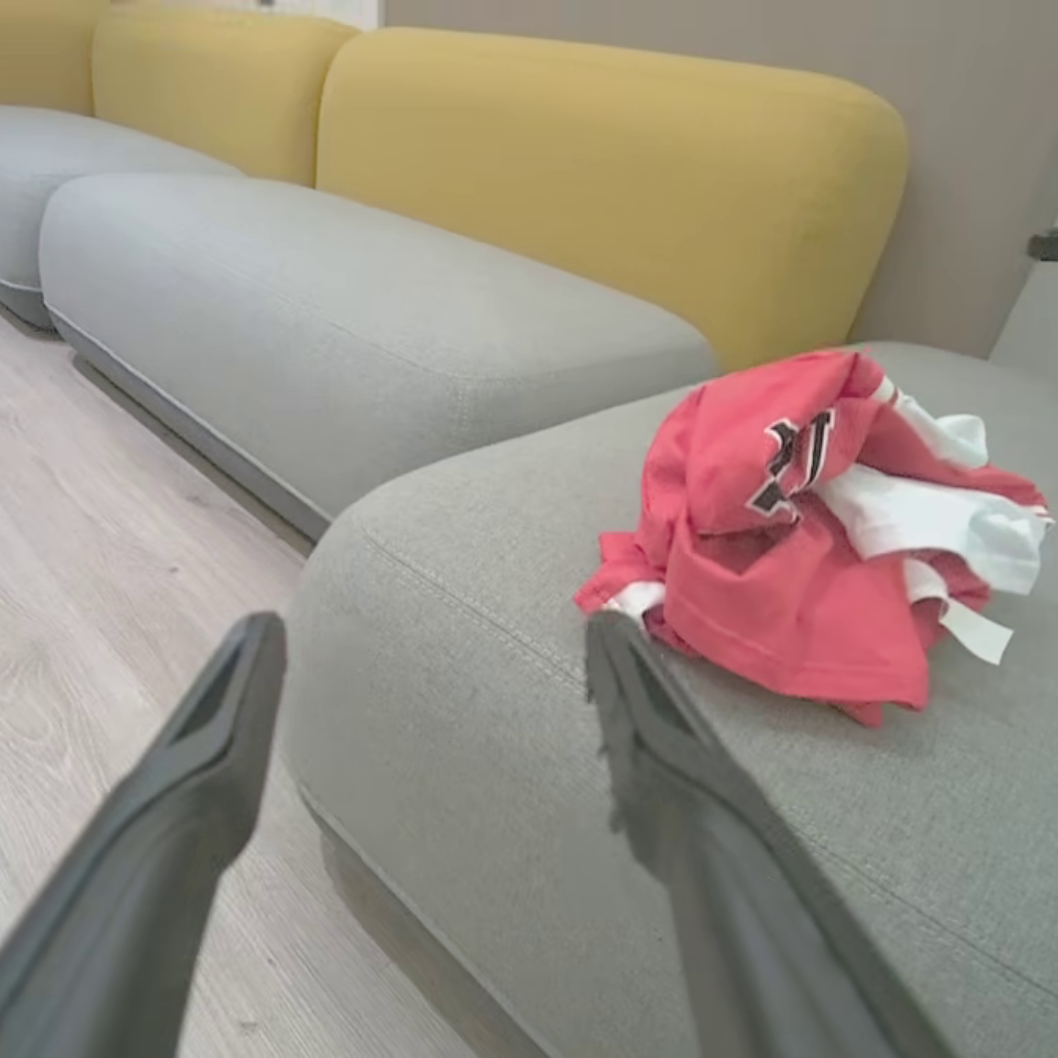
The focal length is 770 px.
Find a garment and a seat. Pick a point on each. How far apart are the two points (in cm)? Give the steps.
Garment: at (835, 532), depth: about 38.8 cm
Seat: at (1038, 827), depth: about 32.9 cm
Difference in the image plane: about 14.5 cm
Depth difference = 38.8 - 32.9 = 5.9 cm
Distance = sqrt(difference in the image plane^2 + depth difference^2) = sqrt(14.5^2 + 5.9^2) = 15.7 cm
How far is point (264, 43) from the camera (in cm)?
173.4
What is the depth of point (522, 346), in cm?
85.7
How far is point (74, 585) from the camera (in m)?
0.938
